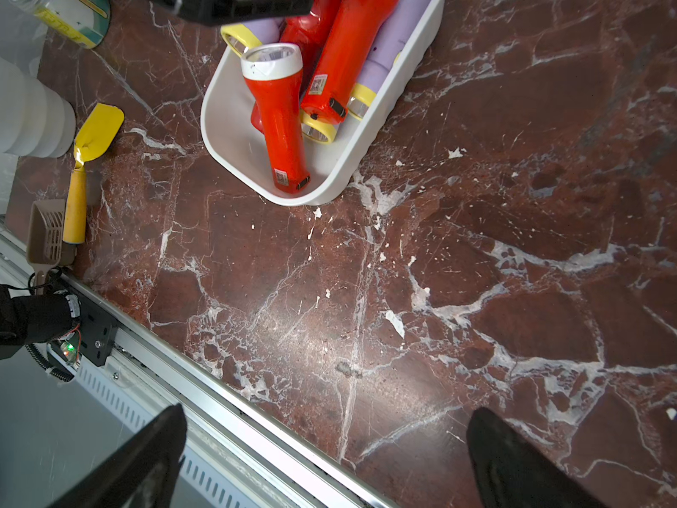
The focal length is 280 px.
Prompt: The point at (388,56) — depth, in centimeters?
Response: 25.1 centimeters

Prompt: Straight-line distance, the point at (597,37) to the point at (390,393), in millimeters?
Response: 332 millimeters

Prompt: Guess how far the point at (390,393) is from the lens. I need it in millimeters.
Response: 283 millimeters

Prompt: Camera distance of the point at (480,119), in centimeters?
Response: 26.6 centimeters

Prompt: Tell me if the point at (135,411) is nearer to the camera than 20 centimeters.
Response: no

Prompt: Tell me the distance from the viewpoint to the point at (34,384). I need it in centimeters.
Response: 45.3 centimeters

